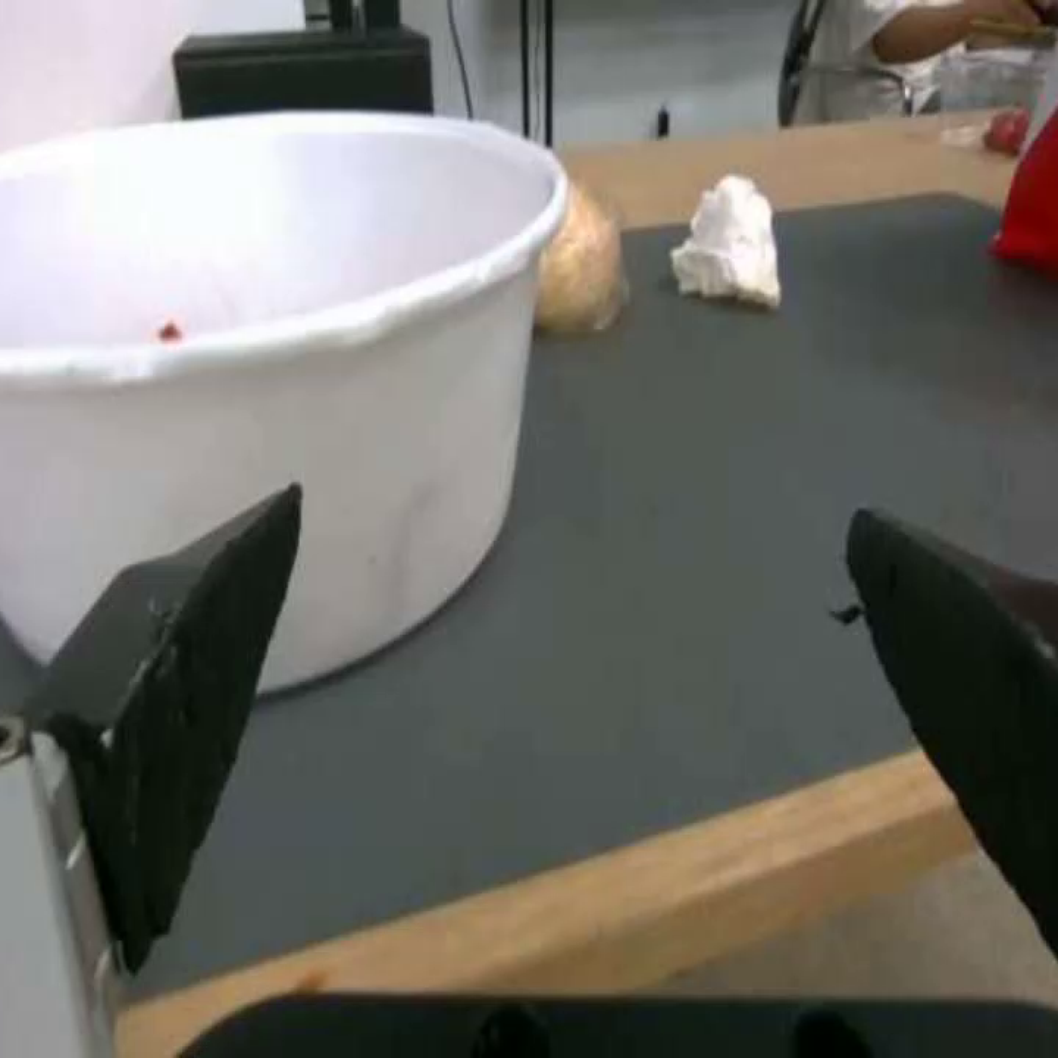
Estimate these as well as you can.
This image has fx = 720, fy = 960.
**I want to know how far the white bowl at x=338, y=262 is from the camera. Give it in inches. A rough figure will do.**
~13 in

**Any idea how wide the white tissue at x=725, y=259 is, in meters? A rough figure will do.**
~0.06 m

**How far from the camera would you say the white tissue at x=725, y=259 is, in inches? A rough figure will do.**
~16 in

